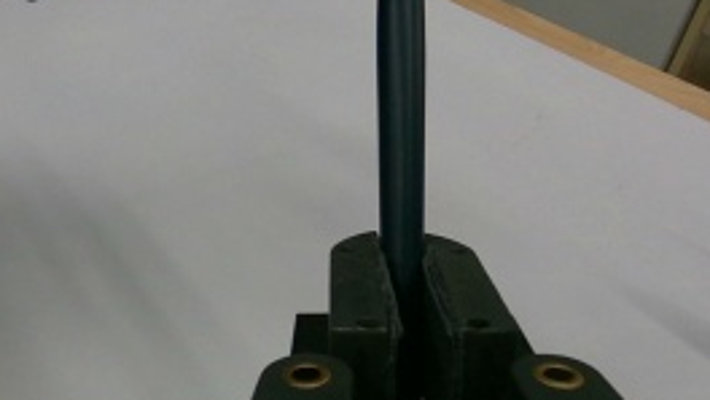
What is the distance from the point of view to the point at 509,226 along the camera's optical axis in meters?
0.294

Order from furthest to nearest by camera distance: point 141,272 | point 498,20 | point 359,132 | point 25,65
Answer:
point 498,20
point 25,65
point 359,132
point 141,272

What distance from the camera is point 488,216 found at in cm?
29.9

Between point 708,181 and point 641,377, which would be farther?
point 708,181

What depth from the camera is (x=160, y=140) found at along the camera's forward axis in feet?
1.071

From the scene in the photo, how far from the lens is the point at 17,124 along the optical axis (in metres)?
0.326

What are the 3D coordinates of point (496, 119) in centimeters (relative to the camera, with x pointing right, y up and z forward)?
(8.9, 5.0, 37.6)

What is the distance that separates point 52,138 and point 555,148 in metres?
0.287

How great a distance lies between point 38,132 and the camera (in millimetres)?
322

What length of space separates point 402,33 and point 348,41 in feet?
1.244

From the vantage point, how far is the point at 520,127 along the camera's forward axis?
0.372 metres

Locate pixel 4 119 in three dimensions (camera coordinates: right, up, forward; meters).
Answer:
(-0.198, 0.045, 0.329)

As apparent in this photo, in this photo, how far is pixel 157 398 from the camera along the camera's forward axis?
20.1 centimetres

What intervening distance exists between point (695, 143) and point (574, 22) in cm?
127.6

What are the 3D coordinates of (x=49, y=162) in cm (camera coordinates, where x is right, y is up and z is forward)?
(-15.9, 1.9, 30.3)

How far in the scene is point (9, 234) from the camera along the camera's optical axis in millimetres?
259

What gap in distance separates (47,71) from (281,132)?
161 mm

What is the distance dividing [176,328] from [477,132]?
0.718 ft

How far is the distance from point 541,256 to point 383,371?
223 millimetres

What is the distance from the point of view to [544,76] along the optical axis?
43.1 cm

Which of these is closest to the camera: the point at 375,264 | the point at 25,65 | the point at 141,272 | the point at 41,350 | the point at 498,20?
the point at 375,264

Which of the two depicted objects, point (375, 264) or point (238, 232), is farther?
point (238, 232)

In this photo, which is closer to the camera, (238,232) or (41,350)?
(41,350)
